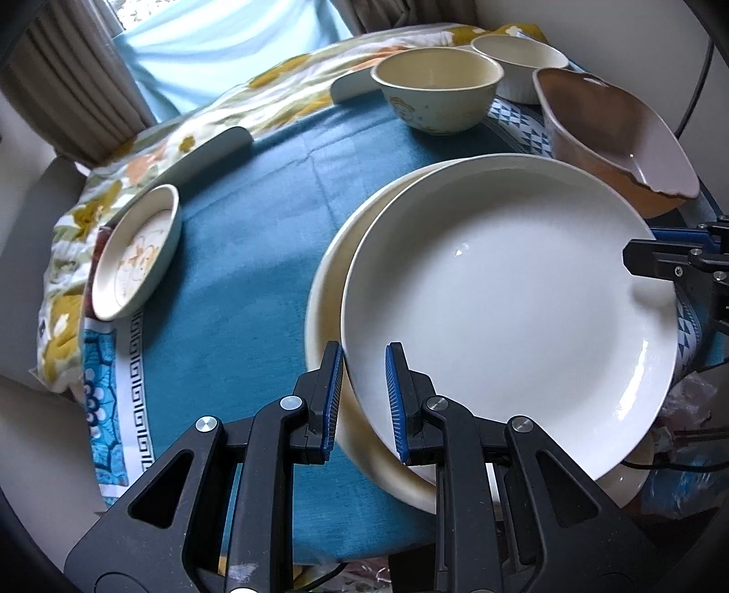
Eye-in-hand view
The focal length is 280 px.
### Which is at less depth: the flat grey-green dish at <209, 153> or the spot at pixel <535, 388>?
The spot at pixel <535, 388> is the nearer one.

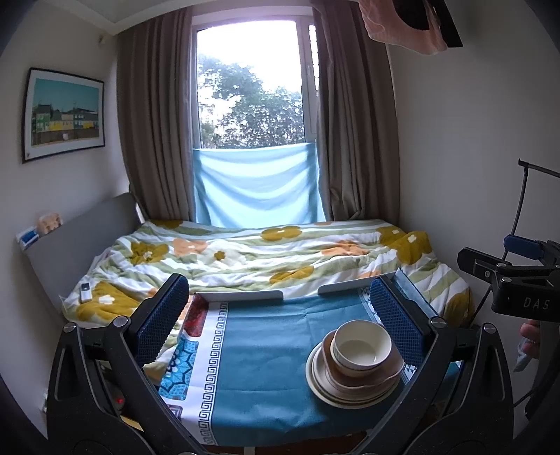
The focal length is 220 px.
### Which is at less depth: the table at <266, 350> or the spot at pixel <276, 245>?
The table at <266, 350> is the nearer one.

